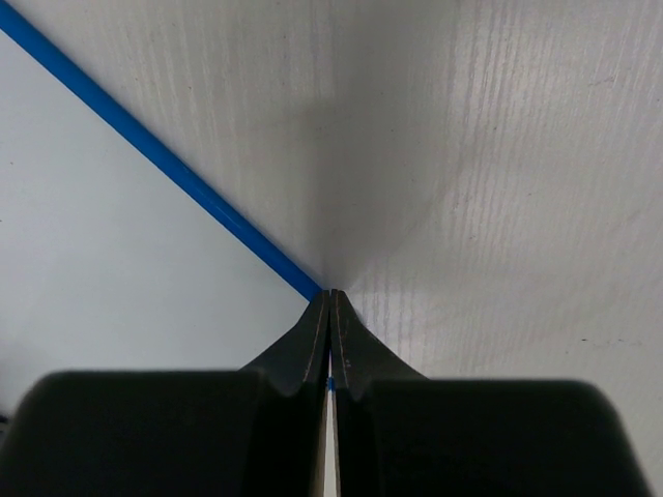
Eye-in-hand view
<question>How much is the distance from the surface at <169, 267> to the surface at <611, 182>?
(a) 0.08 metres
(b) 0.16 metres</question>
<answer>(b) 0.16 metres</answer>
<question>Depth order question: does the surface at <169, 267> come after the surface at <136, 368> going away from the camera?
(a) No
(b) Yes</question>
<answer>(a) No</answer>
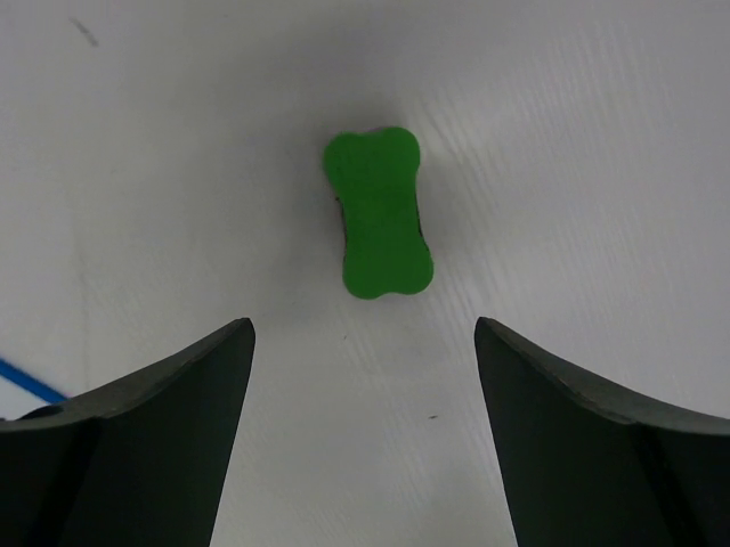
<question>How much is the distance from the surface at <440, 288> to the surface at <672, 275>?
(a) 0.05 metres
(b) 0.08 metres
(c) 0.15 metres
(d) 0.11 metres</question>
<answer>(d) 0.11 metres</answer>
